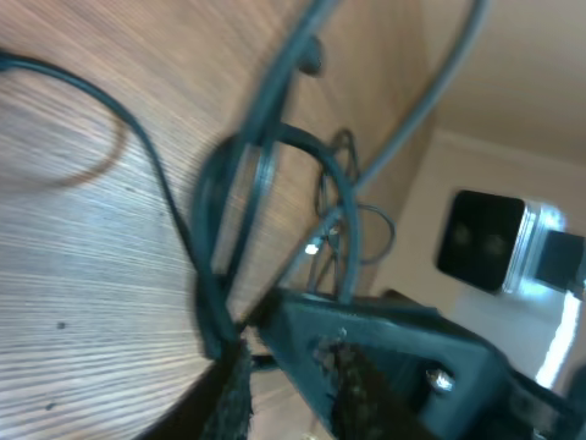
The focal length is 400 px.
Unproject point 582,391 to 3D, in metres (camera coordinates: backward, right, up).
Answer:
(-0.173, 0.130, -0.077)

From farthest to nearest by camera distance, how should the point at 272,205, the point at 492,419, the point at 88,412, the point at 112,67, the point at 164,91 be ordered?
the point at 272,205
the point at 88,412
the point at 164,91
the point at 112,67
the point at 492,419

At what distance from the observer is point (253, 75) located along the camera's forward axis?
314 mm

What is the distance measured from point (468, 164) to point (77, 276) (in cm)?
86.8

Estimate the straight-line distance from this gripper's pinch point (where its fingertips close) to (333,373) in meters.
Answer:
0.04

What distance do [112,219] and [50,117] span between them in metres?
0.07

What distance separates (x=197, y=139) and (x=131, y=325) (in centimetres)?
14.5

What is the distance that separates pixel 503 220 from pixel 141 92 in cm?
20.5

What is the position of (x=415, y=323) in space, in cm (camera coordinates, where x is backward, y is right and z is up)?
(-13.5, 4.2, -3.5)

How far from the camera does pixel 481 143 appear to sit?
0.90 m

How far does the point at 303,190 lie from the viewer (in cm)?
45.7

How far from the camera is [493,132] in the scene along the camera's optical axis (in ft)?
2.77

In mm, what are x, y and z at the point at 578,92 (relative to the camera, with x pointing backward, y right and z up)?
(-618, 455, 204)

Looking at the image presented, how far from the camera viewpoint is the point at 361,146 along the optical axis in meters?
0.56

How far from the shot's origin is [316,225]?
1.709 ft

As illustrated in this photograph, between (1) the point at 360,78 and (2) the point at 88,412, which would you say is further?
(1) the point at 360,78

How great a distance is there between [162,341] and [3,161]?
19.6 cm

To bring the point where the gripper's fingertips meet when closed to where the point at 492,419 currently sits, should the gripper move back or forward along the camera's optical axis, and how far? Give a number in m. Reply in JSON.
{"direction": "forward", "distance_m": 0.046}

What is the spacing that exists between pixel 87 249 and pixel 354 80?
0.36m

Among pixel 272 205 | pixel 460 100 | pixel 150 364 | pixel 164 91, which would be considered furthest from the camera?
pixel 460 100

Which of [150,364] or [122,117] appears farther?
[150,364]

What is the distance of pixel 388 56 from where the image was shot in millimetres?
543

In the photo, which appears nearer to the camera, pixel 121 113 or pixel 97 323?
pixel 121 113

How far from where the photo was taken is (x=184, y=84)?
0.854ft

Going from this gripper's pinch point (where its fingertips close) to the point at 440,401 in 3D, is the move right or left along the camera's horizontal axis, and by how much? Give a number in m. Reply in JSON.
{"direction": "right", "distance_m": 0.050}

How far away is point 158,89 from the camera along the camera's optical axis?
244 mm

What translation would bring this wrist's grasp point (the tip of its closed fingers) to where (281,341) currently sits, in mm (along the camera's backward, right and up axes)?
(-28, -4, -4)
